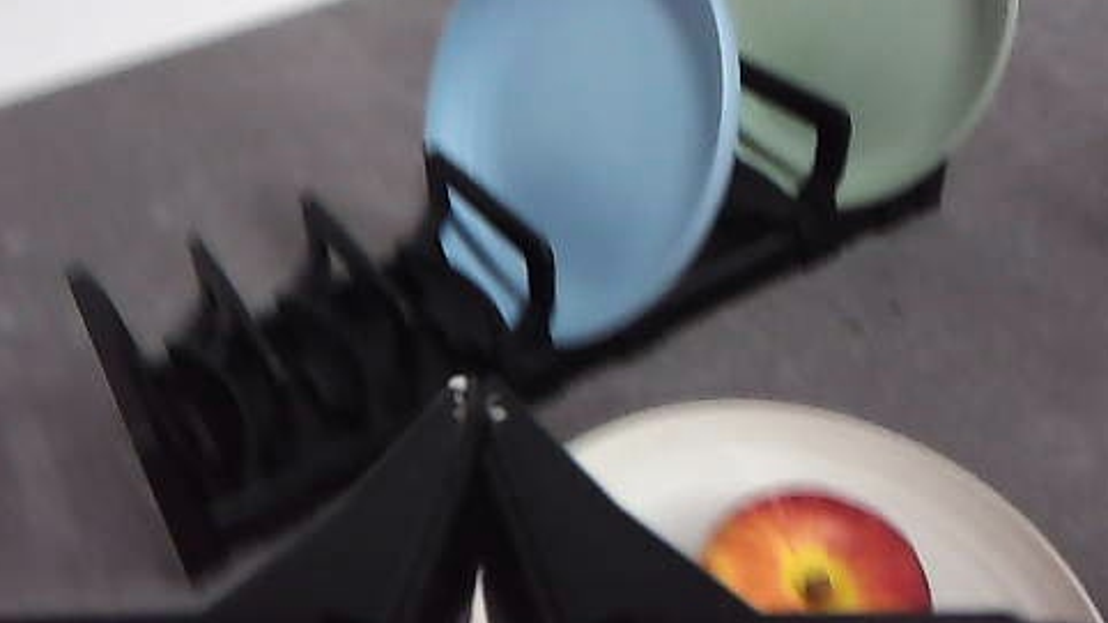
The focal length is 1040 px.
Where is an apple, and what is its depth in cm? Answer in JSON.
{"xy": [805, 548], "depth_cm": 30.5}
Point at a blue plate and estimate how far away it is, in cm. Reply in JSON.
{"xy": [585, 86], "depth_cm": 47.8}
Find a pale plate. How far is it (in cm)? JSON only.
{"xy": [676, 465], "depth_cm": 40.1}
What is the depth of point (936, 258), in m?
0.507
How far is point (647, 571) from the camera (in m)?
0.084
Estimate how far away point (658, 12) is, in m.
0.442
